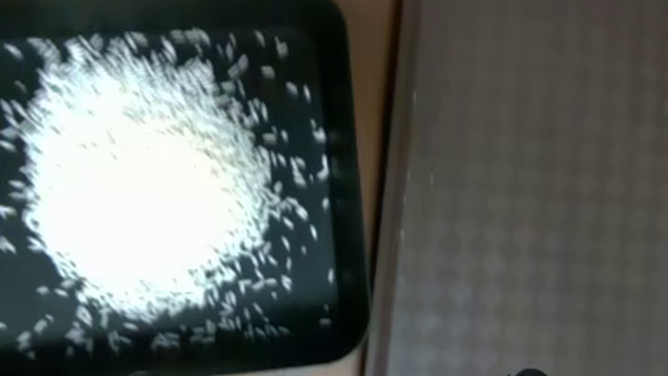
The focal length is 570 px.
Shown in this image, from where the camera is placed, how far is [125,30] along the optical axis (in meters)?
0.30

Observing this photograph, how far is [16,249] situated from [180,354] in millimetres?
99

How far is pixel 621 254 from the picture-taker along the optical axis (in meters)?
0.33

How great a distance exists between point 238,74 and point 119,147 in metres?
0.07

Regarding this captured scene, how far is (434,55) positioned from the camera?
1.067 feet

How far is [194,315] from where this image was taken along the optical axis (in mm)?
296

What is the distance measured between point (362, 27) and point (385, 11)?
0.055ft

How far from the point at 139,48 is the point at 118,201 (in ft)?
0.27

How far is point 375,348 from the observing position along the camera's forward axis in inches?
12.12

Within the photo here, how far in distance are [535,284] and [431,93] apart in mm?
124

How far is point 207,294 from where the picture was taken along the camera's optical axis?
0.976 ft

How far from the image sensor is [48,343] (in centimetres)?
28.5

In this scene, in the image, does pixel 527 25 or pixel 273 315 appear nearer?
pixel 273 315

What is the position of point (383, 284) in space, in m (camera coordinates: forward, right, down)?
(0.311, 0.027, 0.053)

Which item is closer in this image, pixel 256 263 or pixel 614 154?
pixel 256 263

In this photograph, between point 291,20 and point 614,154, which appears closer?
point 291,20

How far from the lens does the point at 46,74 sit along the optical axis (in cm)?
29.5

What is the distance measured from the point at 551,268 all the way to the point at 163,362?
0.723 ft

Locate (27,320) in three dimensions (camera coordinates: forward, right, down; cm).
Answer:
(28.5, -15.6, 6.8)

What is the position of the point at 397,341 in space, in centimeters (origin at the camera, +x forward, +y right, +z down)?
(31.0, 3.5, 8.4)

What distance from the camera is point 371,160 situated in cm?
31.7
